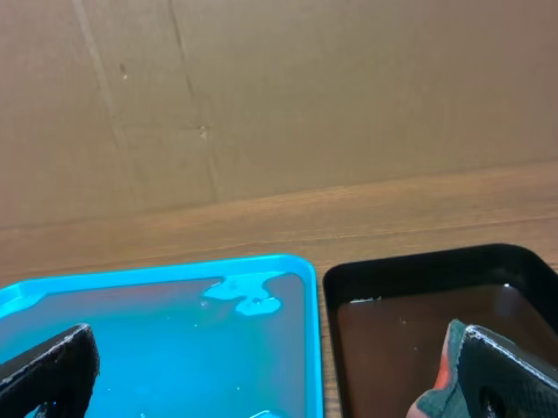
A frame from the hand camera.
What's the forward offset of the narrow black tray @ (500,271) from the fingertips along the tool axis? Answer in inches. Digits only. 8.9
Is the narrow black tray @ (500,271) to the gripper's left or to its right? right
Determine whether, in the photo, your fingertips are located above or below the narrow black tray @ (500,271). below
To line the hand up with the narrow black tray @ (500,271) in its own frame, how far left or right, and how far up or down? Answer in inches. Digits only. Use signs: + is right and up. (8.3, -5.1)
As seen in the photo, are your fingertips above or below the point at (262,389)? above
